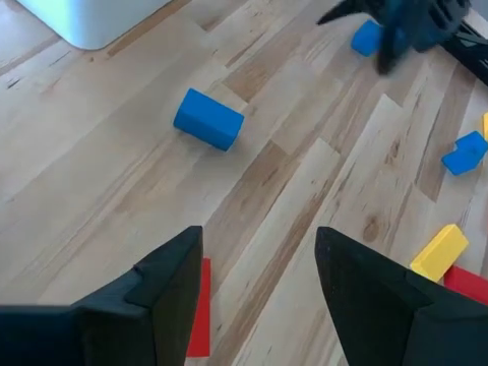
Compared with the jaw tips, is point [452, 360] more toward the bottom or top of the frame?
Point [452, 360] is closer to the bottom edge than the jaw tips.
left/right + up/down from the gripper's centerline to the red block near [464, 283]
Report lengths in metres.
Needs 0.252 m right and 0.177 m down to point at the red block near [464, 283].
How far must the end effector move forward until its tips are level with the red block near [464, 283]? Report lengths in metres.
Something like 0.218 m.
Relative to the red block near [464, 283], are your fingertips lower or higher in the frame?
The fingertips are higher in the frame.
